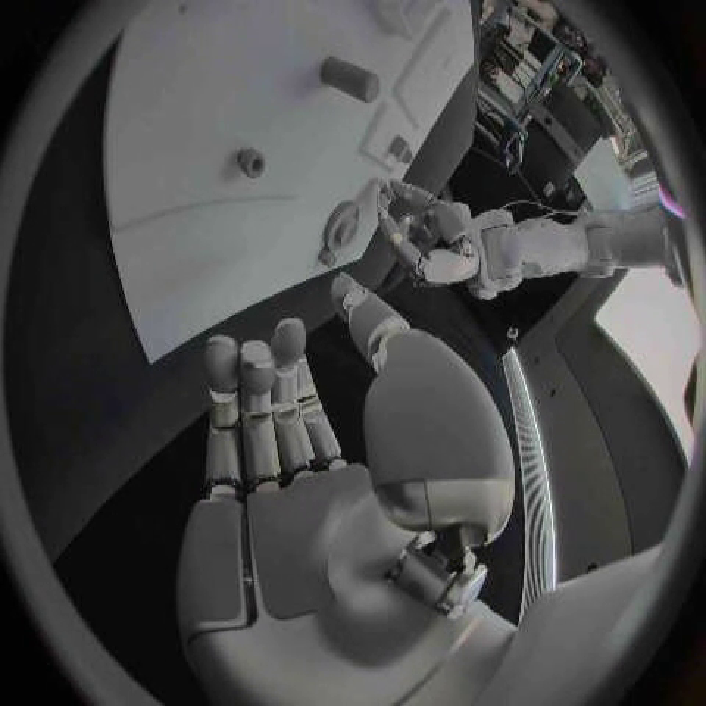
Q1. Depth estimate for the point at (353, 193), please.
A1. 22.1 cm

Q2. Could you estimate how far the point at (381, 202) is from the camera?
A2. 25.9 cm

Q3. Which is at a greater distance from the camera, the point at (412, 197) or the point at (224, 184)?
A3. The point at (412, 197)

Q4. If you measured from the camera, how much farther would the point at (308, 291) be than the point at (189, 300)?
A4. 19.9 cm

